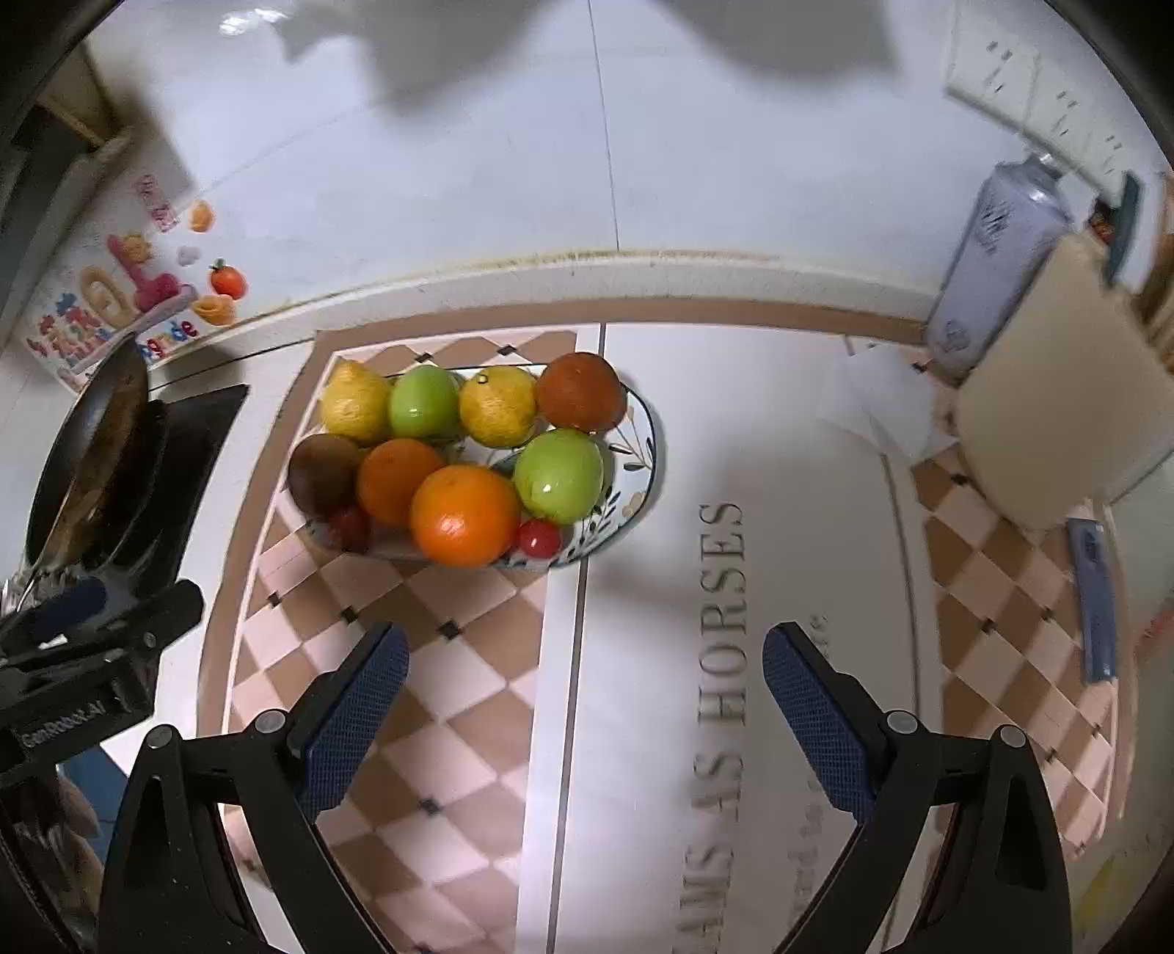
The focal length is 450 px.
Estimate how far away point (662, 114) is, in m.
0.24
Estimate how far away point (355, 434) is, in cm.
29.9
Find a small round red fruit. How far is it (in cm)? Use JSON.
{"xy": [540, 538], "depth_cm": 25.6}
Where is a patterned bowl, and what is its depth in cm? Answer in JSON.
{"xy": [629, 445], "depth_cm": 30.0}
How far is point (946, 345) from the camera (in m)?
0.30
